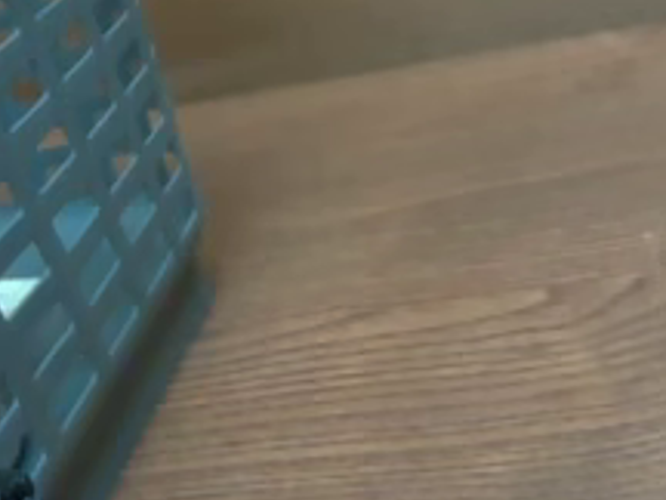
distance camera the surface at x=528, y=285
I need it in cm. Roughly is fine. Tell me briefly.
The camera sees the surface at x=528, y=285 at a depth of 41 cm.

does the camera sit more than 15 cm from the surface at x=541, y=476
yep

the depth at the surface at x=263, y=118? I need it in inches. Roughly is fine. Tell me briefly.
The surface at x=263, y=118 appears at a camera distance of 26 in.

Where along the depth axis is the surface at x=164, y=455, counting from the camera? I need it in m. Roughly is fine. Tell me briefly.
Measured from the camera, the surface at x=164, y=455 is 0.41 m away.

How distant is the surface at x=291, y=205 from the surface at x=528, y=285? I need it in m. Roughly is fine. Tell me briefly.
The distance from the surface at x=528, y=285 to the surface at x=291, y=205 is 0.17 m.

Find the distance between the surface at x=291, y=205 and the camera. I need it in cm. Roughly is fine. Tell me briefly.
The surface at x=291, y=205 lies at roughly 54 cm from the camera.

